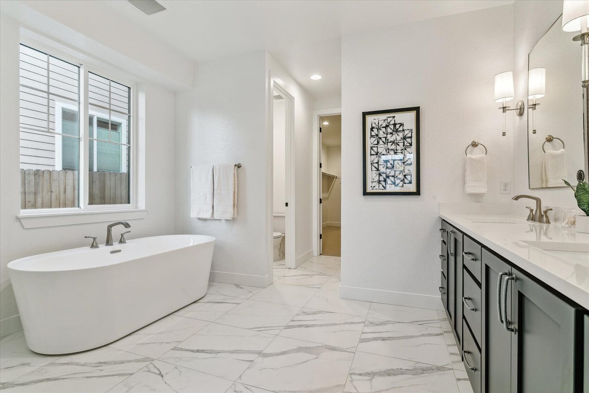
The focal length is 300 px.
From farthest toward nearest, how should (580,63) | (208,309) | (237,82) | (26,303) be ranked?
1. (237,82)
2. (208,309)
3. (26,303)
4. (580,63)

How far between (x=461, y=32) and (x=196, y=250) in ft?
10.2

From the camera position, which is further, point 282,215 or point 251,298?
point 282,215

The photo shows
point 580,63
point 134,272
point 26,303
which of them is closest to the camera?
point 580,63

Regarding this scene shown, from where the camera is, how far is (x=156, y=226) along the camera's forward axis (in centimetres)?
355

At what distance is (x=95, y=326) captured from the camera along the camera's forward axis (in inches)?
78.8

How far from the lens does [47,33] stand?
95.0 inches

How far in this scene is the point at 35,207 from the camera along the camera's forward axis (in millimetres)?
2502

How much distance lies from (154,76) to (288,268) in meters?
2.88

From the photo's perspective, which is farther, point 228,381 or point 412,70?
point 412,70

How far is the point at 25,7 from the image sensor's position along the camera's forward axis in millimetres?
2082

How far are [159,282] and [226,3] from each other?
2.40 metres

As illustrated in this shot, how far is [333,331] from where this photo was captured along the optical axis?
226 centimetres

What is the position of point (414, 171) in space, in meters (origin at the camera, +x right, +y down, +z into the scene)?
(1.10, -0.23, 2.72)

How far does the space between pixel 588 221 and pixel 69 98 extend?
153 inches

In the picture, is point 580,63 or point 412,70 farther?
point 412,70

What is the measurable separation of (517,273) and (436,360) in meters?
1.29

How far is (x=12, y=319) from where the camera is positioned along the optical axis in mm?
2238

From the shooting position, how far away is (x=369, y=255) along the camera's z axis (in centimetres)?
288

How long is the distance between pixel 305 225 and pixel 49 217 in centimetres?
307

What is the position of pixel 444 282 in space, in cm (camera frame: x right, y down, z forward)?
(119, 68, 234)

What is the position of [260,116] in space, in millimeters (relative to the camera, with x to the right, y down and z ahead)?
(-376, -897, 3318)

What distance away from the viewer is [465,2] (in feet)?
8.00
